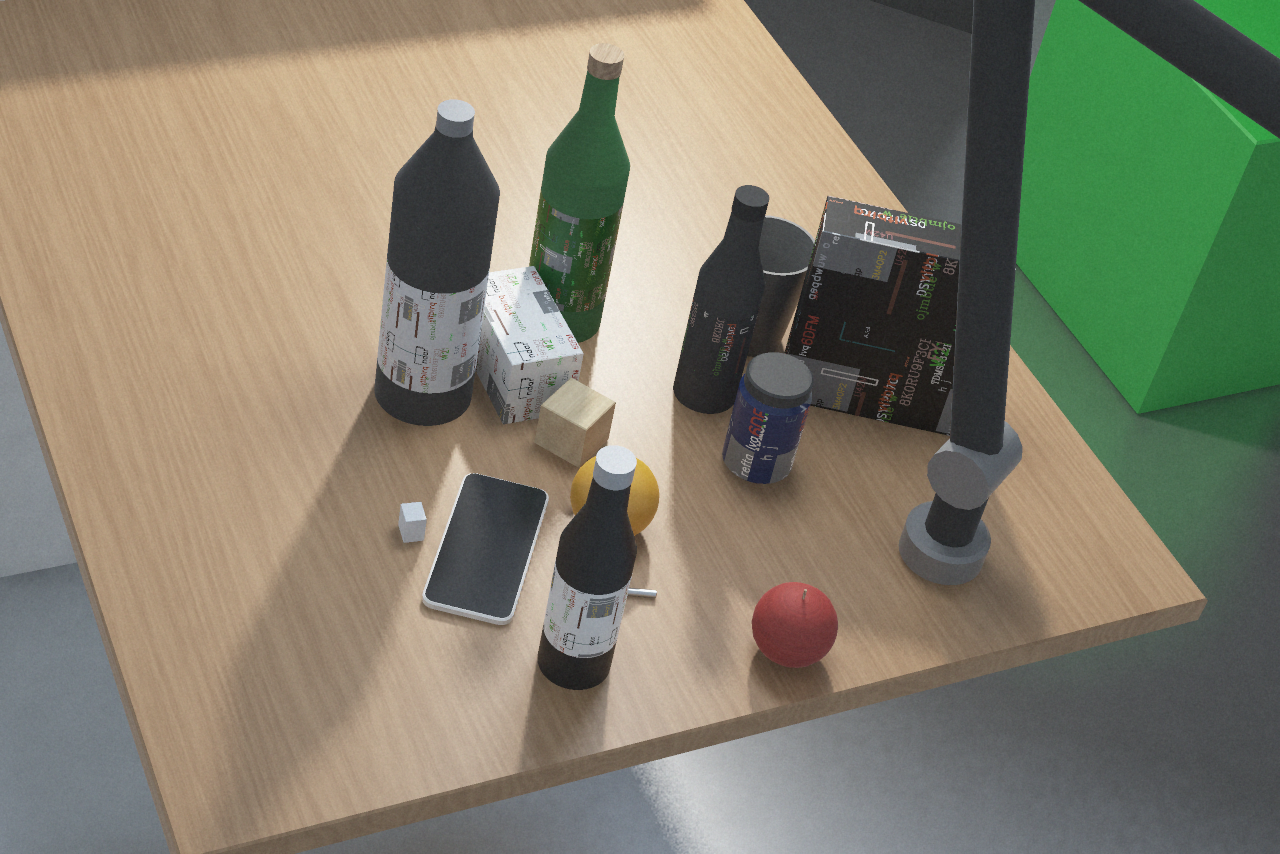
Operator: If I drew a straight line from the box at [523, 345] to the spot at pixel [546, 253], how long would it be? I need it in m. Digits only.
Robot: 0.11
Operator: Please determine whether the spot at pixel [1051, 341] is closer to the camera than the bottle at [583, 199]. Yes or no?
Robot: No
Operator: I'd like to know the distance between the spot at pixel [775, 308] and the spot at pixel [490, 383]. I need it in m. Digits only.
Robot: 0.28
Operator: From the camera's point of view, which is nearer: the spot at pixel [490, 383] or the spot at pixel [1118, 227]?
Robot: spot at pixel [490, 383]
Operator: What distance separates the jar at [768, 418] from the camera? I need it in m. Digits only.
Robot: 1.82
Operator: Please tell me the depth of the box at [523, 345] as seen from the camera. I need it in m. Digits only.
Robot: 1.86
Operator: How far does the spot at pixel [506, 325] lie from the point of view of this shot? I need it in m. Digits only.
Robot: 1.87
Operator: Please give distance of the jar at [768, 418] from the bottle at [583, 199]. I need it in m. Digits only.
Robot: 0.26
